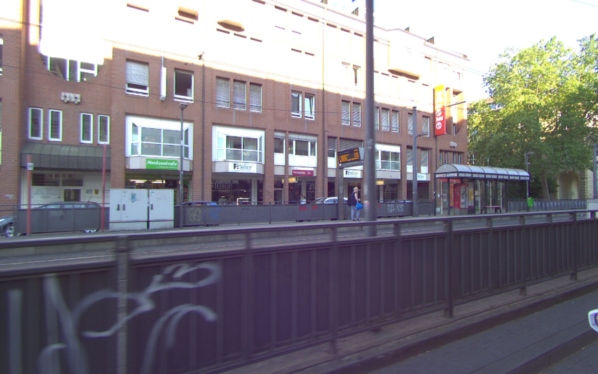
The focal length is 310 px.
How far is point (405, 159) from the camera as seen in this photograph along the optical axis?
3193cm

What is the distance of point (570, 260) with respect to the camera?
4.45m

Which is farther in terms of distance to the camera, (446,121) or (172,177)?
(446,121)

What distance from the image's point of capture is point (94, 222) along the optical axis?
10641mm

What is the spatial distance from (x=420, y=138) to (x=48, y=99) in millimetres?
30736

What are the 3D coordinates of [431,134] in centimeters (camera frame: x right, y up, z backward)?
(1428, 544, -3347)

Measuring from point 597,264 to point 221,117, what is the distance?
68.1 ft

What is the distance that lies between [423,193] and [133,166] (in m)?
33.9

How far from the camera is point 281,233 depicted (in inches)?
458

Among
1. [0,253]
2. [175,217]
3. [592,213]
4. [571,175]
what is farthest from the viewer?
[571,175]

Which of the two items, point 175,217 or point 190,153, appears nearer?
point 175,217

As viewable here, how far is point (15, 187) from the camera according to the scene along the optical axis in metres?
16.5

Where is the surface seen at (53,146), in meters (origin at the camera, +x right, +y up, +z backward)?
(-14.03, 2.25, -18.01)

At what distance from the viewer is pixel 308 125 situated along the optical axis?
1012 inches

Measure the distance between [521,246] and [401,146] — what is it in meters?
28.7

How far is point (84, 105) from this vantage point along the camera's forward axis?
19000 millimetres

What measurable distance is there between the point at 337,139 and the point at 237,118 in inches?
364

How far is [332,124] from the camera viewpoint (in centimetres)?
2683

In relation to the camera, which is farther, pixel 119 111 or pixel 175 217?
pixel 119 111

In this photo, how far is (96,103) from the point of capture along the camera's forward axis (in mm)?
19260

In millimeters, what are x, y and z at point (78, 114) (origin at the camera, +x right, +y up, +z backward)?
(-13240, 4164, -18883)

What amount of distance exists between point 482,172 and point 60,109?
25.7 meters

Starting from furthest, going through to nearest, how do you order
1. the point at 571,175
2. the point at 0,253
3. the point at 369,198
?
the point at 571,175 → the point at 0,253 → the point at 369,198
